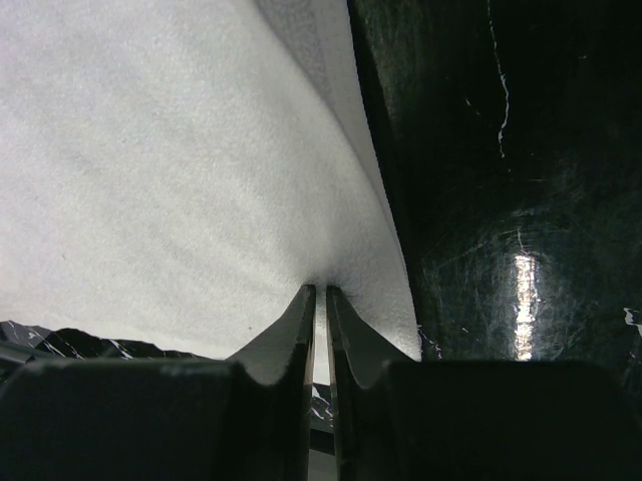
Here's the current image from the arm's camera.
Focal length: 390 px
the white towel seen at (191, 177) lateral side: left
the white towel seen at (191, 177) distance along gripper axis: 0.026 meters
